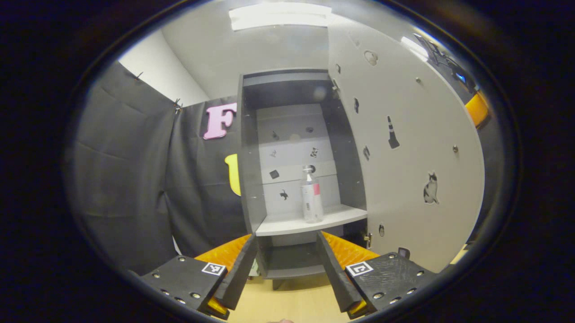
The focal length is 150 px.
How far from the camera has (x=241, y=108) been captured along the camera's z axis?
455 mm

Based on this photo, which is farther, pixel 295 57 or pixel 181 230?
pixel 295 57

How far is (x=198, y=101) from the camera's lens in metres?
2.039

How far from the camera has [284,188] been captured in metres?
0.689

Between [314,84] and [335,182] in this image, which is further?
[335,182]

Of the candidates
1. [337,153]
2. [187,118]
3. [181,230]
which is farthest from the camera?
[187,118]

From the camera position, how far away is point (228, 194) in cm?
87.7

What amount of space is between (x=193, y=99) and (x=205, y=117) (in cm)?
143.7

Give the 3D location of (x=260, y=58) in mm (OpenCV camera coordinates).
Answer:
(-413, -1920, 1691)

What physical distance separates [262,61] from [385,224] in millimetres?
2643

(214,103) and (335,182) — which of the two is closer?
(335,182)

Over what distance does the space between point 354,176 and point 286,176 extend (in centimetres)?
32.9

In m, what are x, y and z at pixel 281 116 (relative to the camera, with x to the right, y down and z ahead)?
(-0.025, -0.298, 0.769)

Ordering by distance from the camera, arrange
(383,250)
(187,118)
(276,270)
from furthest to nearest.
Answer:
(187,118) → (276,270) → (383,250)

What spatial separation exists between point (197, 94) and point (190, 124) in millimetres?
1639

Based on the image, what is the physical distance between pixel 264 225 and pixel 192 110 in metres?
1.292

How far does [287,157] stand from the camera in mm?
721

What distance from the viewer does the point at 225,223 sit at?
828 mm

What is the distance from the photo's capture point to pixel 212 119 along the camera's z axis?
103.5 cm

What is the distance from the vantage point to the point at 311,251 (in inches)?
20.64

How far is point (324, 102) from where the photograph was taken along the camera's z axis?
67.6 cm

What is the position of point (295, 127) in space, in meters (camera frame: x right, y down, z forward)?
(0.051, -0.218, 0.753)

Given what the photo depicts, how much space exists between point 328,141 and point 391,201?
52.1cm
